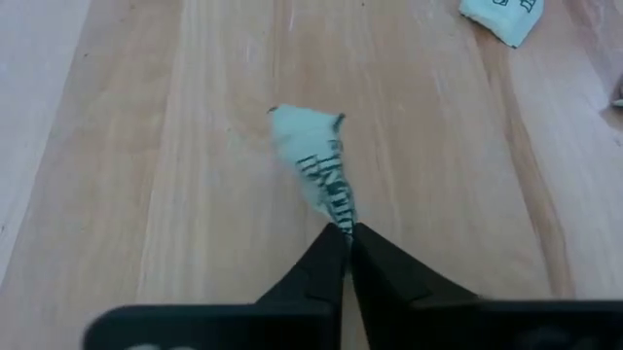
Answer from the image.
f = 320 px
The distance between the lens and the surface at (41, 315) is 0.095 metres.
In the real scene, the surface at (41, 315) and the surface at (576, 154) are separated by 0.184 metres, point to point.
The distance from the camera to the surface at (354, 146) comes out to 0.113 metres.
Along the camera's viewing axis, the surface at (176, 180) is 0.110 metres out.
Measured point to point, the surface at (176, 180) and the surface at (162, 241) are 0.021 metres apart.
